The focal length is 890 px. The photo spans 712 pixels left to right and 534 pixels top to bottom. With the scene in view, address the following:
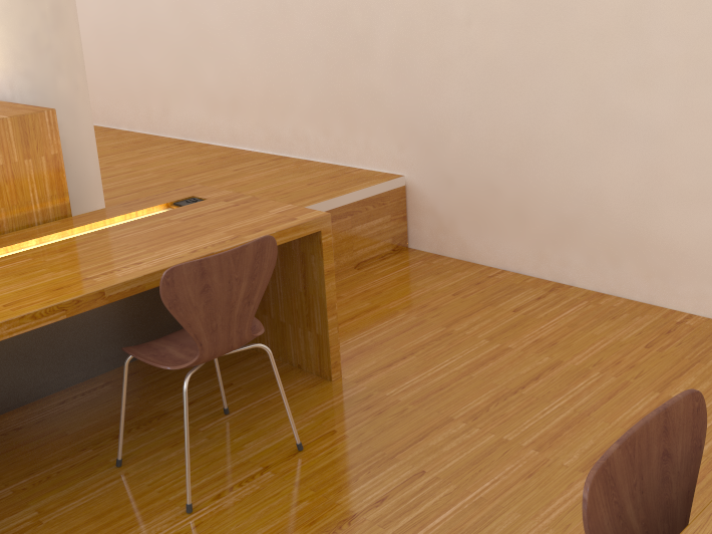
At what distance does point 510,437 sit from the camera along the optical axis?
8.94 ft

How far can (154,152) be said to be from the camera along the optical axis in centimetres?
531

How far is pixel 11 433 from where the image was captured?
9.59 feet

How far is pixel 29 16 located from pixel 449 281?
2.06 meters

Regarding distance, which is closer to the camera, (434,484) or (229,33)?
(434,484)

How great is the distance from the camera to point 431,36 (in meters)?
4.03

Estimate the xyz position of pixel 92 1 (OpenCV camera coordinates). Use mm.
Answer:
(-1793, -1806, 5964)

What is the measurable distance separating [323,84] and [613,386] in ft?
7.72

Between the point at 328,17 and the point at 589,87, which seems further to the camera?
the point at 328,17

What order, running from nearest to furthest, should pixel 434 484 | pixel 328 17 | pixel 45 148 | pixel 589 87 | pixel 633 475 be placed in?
pixel 633 475
pixel 434 484
pixel 45 148
pixel 589 87
pixel 328 17

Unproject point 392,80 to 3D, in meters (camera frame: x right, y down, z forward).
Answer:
(0.18, -0.90, 4.28)

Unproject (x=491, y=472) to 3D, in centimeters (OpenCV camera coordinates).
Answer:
(38, 58, 255)

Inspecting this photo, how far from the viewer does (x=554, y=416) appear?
283cm

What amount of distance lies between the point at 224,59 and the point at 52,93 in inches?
71.7

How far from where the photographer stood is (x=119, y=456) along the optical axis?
2676 mm

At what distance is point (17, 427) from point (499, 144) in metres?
2.28

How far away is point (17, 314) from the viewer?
2.25m

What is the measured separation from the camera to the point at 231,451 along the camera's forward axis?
274 cm

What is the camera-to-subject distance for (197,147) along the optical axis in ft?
17.7

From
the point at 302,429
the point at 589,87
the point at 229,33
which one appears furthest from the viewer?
the point at 229,33

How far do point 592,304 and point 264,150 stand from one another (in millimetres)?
2242

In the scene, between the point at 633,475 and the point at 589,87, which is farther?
the point at 589,87

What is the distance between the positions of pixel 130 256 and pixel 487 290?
69.1 inches
